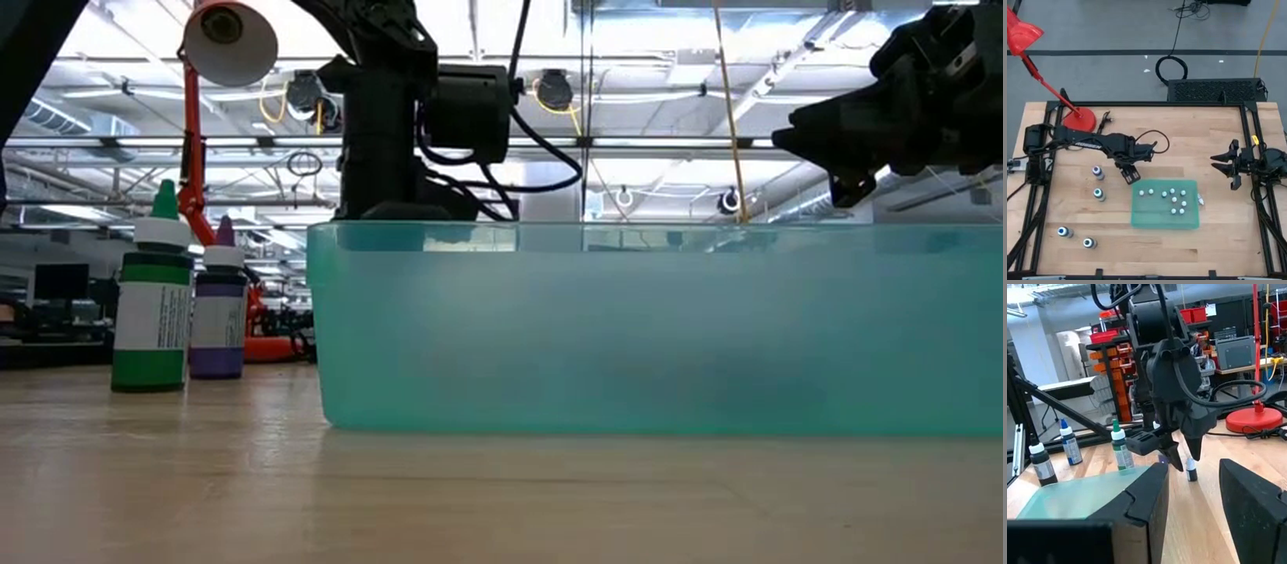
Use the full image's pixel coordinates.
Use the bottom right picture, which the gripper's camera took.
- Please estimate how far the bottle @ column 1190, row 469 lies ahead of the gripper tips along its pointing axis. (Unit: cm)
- 30.4 cm
